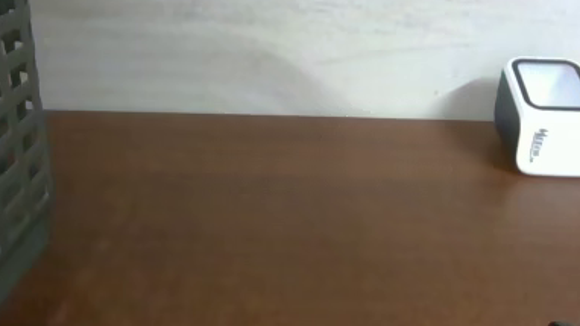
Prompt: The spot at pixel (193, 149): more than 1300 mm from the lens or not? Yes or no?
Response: No

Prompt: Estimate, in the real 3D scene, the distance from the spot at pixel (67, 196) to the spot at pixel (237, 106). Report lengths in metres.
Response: 0.253 m

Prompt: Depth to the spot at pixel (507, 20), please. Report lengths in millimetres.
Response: 565 mm

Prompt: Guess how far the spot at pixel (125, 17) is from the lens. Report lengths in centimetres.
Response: 60.3 cm

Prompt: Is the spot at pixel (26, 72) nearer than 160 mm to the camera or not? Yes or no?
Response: No

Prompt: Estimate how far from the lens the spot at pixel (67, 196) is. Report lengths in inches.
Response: 18.4 in

